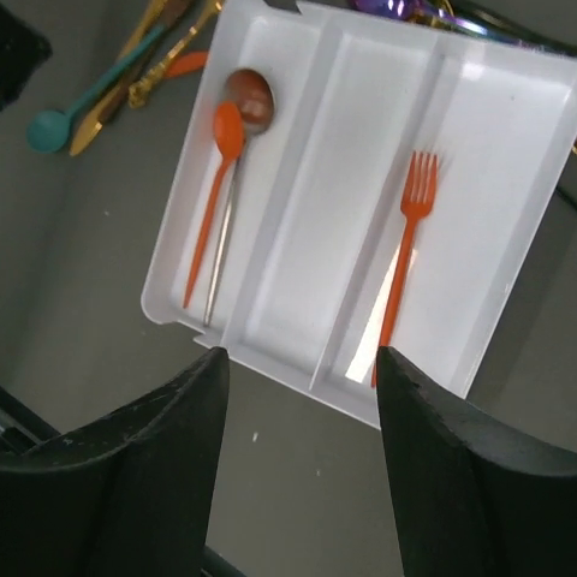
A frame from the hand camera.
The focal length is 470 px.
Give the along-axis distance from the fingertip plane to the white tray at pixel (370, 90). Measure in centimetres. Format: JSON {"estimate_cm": 26.3}
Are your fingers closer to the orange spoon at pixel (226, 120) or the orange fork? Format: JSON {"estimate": "orange fork"}
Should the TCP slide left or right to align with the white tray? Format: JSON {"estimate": "right"}
